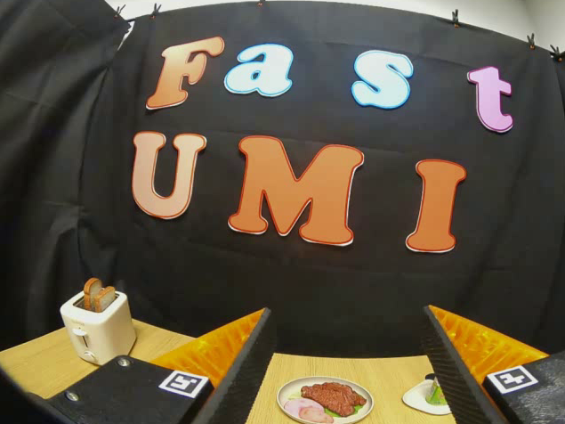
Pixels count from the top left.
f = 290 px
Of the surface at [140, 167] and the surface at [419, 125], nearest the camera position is the surface at [419, 125].
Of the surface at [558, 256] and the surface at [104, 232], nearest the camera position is the surface at [558, 256].
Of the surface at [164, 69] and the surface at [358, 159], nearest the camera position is the surface at [358, 159].
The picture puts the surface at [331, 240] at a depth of eighty-two centimetres.
